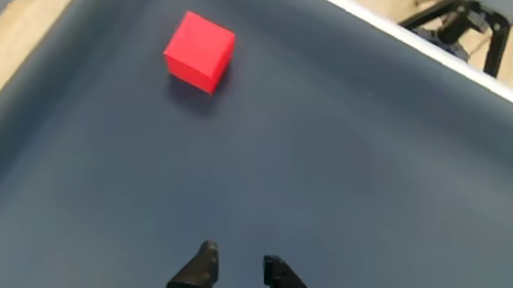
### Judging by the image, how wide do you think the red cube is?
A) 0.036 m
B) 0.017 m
A) 0.036 m

